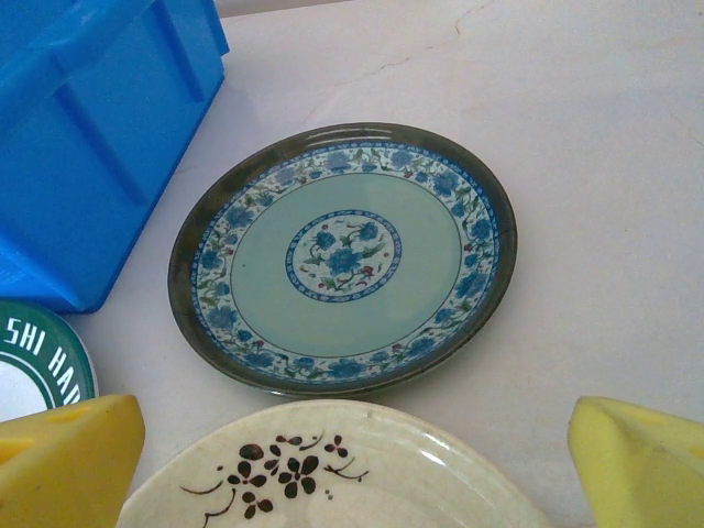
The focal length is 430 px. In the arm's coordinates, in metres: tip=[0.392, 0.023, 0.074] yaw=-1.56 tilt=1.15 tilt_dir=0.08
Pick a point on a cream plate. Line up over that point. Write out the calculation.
Cream plate: at (304, 464)
Going straight down, the gripper lands at: (381, 477)
Offset right in the picture ≈ -0.025 m
Offset up in the picture ≈ 0.004 m
Picture right, in the arm's axes = (cos(yaw), sin(yaw)) = (cos(-1.56), sin(-1.56)) = (0.011, -1.000)
Picture up, in the arm's axes = (-sin(yaw), cos(yaw)) = (1.000, 0.011)
Move = offset right · picture right + offset up · picture up = -0.025 · (0.011, -1.000) + 0.004 · (1.000, 0.011) = (0.004, 0.025) m
Goal = tip + move = (0.392, 0.023) + (0.004, 0.025) = (0.396, 0.048) m
Length of the move = √(0.004² + 0.025²) = 0.025 m
Lined up to begin with (within 0.02 m)? 0.025 ≥ 0.02, so no
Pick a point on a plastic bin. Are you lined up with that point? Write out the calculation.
Plastic bin: at (111, 81)
Going straight down, the gripper lands at: (381, 477)
Offset right in the picture ≈ -0.113 m
Offset up in the picture ≈ 0.155 m
Picture right, in the arm's axes = (cos(yaw), sin(yaw)) = (cos(-1.56), sin(-1.56)) = (0.011, -1.000)
Picture up, in the arm's axes = (-sin(yaw), cos(yaw)) = (1.000, 0.011)
Move = offset right · picture right + offset up · picture up = -0.113 · (0.011, -1.000) + 0.155 · (1.000, 0.011) = (0.154, 0.115) m
Goal = tip + move = (0.392, 0.023) + (0.154, 0.115) = (0.546, 0.138) m
Length of the move = √(0.154² + 0.115²) = 0.192 m
Lined up (within 0.02 m)? 0.192 ≥ 0.02, so no
